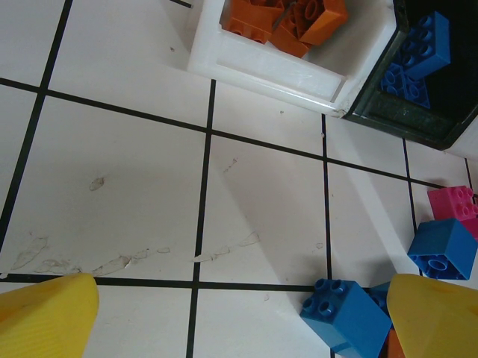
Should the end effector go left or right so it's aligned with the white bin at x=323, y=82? It's right for the white bin at x=323, y=82.
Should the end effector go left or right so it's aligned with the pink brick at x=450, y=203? It's right for the pink brick at x=450, y=203.
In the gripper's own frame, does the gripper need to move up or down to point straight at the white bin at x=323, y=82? The gripper should go up.
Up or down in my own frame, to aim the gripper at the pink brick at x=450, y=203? It's down.
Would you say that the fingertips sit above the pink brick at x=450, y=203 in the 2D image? No.
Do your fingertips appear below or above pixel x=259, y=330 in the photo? In the photo, the fingertips are above pixel x=259, y=330.
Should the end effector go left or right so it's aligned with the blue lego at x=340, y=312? It's right for the blue lego at x=340, y=312.
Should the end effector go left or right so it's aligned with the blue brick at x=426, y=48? It's right for the blue brick at x=426, y=48.
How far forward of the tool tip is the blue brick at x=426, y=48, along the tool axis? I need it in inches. Something like 8.4 inches.
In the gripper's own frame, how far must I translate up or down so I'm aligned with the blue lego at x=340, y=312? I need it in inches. You'd move 2.9 inches down.
